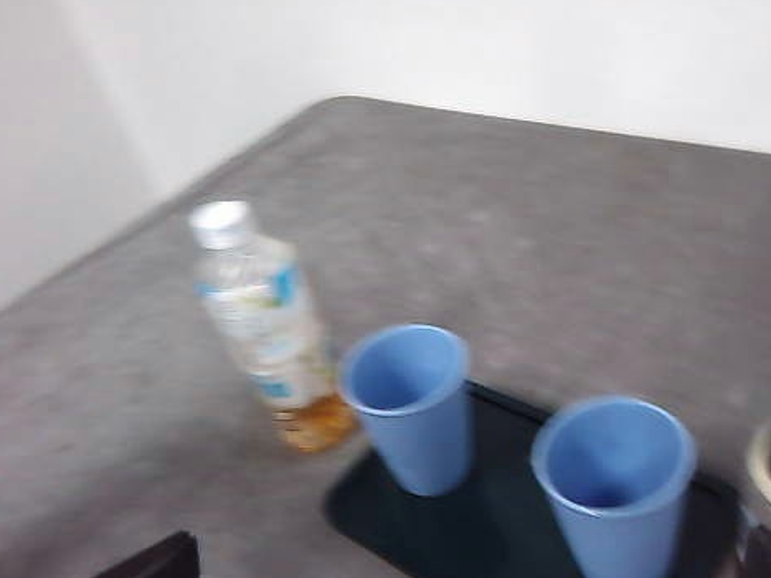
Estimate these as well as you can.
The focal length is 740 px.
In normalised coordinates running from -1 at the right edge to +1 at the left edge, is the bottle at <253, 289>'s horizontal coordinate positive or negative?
positive
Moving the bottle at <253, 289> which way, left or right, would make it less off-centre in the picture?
right
